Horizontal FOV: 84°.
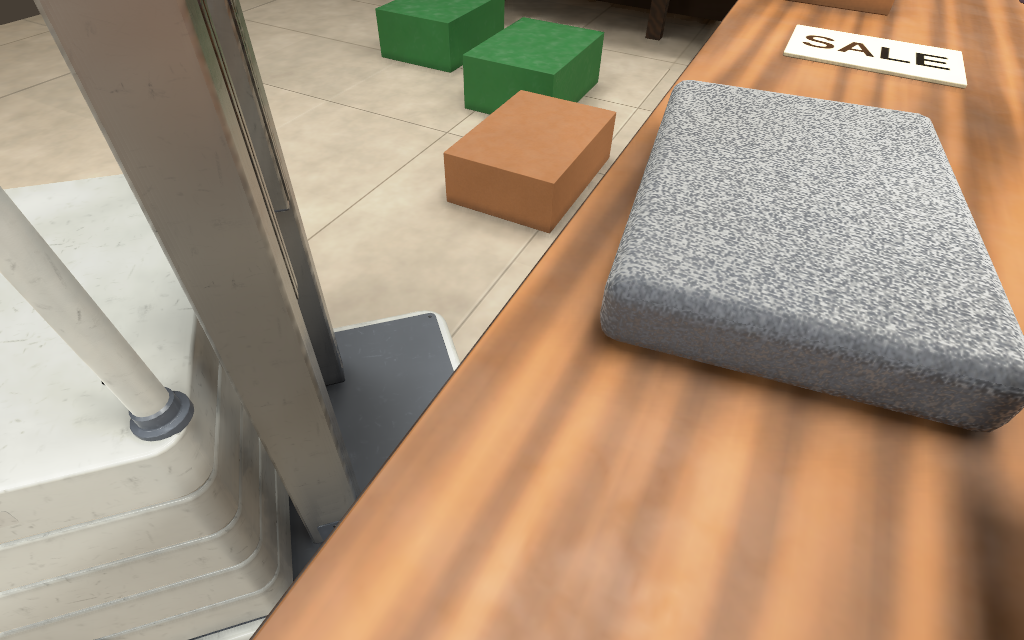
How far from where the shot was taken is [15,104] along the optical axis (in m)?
2.343

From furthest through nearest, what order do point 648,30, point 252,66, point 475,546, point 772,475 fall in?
point 648,30 → point 252,66 → point 772,475 → point 475,546

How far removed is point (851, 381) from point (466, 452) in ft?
0.680

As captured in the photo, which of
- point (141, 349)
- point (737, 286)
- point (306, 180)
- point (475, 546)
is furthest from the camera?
point (306, 180)

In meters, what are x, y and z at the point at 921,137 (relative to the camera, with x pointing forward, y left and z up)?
(0.445, -0.322, 0.144)

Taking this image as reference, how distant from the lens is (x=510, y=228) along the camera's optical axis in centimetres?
179.5

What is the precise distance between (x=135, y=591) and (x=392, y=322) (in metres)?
0.644

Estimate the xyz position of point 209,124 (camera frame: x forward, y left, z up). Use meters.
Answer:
(0.401, 0.215, 0.139)

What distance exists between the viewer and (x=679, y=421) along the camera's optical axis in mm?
307

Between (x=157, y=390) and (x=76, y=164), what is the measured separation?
6.772 ft

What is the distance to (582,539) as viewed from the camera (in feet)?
0.850

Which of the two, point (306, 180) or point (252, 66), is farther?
point (306, 180)

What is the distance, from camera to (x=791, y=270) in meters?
0.323

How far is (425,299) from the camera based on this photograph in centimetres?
155.0

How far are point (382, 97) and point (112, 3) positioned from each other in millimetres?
2292

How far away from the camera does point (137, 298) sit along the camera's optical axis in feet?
2.068

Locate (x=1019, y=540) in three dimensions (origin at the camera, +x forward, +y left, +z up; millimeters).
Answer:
(263, -236, -103)

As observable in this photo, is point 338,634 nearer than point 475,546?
Yes

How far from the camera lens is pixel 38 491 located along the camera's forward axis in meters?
0.478

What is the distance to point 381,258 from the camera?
1673mm

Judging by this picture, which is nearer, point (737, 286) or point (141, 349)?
point (737, 286)

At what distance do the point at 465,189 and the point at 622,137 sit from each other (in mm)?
791

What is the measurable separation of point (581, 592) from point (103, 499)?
48.1 cm
